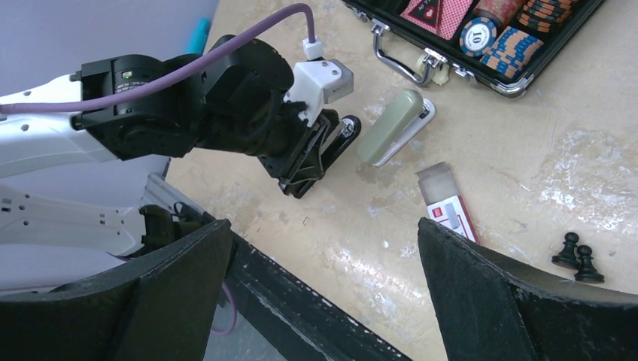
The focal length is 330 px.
[request] Which of point (524, 323) and point (611, 55) is at the front, depth-wise? Tell me briefly.
[reply] Looks like point (524, 323).
[request] Estimate depth: point (397, 91). Answer in a sentence.
[reply] It's about 432 mm away.
[request] farther from camera: point (444, 142) or point (545, 205)? Answer in a sentence.
[reply] I think point (444, 142).
[request] Under 300 mm from the camera, point (315, 64)? Yes or no?
[reply] No
